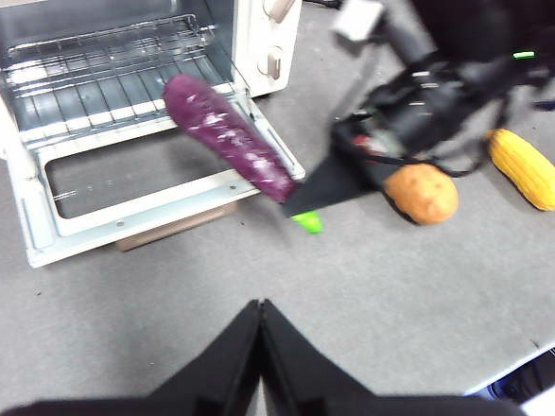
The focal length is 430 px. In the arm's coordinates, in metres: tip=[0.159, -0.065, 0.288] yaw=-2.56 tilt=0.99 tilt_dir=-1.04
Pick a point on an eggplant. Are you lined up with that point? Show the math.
Eggplant: pixel (200, 111)
Spot straight below the gripper: below the image
Offset right in the image ≈ -0.042 m
Offset up in the image ≈ 0.264 m
Image right, in the arm's axes = (cos(yaw), sin(yaw)) = (cos(-2.56), sin(-2.56)) = (-0.836, -0.549)
Image up, in the arm's axes = (-sin(yaw), cos(yaw)) = (0.549, -0.836)
Move = offset right × image right + offset up × image up = -0.042 × (-0.836, -0.549) + 0.264 × (0.549, -0.836) = (0.180, -0.198) m
Goal = tip + move = (0.159, -0.065) + (0.180, -0.198) = (0.339, -0.263) m
Distance to move = √(0.180² + (-0.198)²) = 0.268 m
Lined up (within 0.02 m)? 0.268 ≥ 0.02, so no
